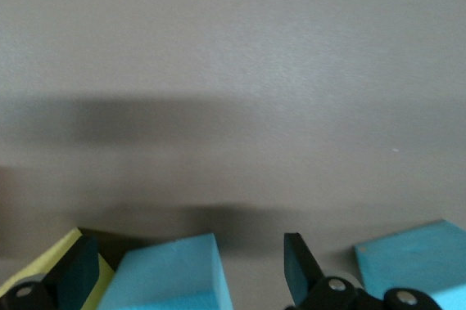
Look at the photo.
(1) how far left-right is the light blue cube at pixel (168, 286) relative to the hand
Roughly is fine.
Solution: left by 1cm
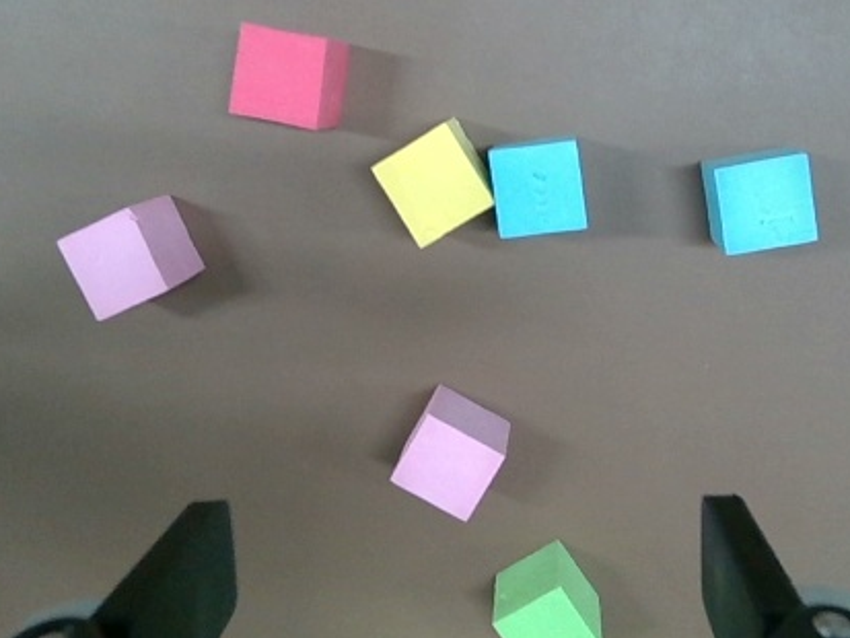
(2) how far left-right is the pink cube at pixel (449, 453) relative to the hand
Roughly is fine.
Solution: left by 4cm
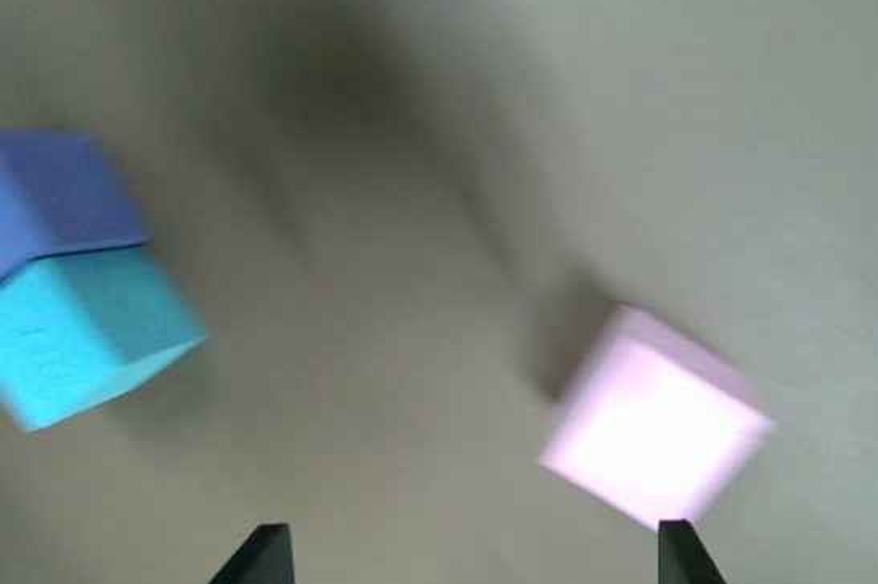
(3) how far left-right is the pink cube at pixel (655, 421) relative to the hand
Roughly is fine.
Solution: right by 6cm
